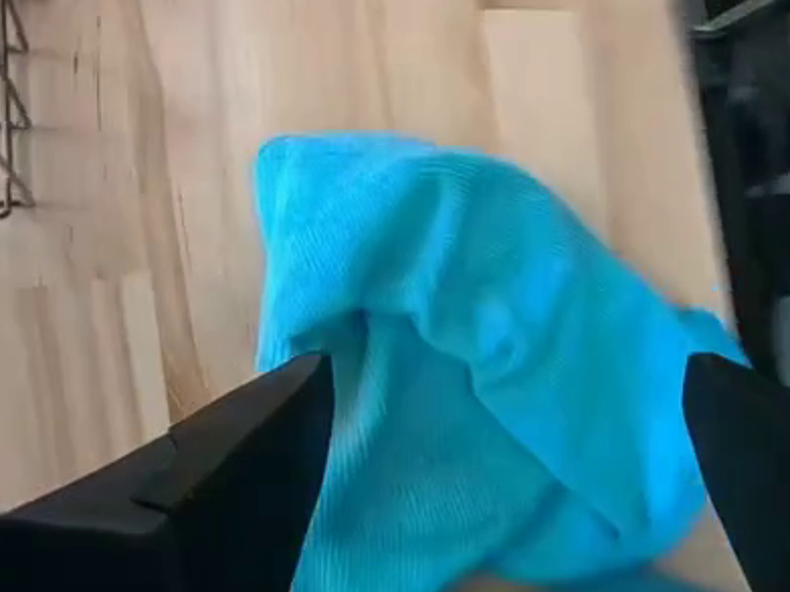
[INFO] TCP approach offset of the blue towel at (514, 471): 10.2 centimetres
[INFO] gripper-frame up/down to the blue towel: down 9.4 centimetres
